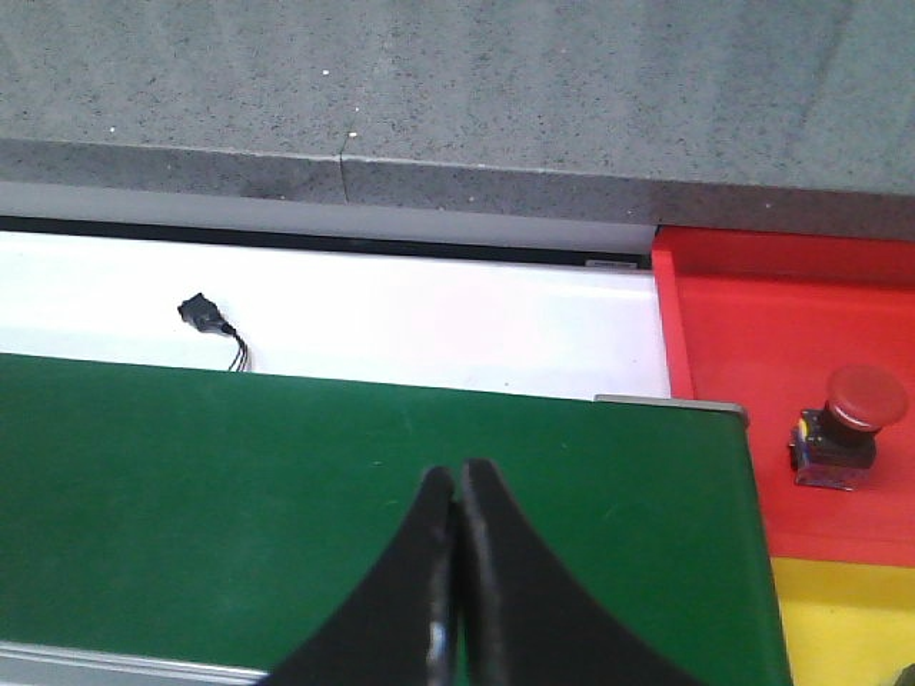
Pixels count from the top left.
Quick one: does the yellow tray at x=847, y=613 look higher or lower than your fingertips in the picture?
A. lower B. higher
A
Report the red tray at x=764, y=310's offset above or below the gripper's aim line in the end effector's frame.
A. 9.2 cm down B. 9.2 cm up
A
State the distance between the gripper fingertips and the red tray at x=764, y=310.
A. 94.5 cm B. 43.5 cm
B
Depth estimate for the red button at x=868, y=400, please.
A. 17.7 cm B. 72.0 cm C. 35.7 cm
C
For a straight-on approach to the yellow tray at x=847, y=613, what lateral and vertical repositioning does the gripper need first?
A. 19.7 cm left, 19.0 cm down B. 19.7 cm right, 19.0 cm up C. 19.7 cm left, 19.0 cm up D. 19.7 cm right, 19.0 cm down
D
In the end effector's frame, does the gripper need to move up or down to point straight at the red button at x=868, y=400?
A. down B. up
A
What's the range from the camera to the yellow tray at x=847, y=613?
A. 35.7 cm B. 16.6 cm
A
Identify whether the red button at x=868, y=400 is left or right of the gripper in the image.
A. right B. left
A
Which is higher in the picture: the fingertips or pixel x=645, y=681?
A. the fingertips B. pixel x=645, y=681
A
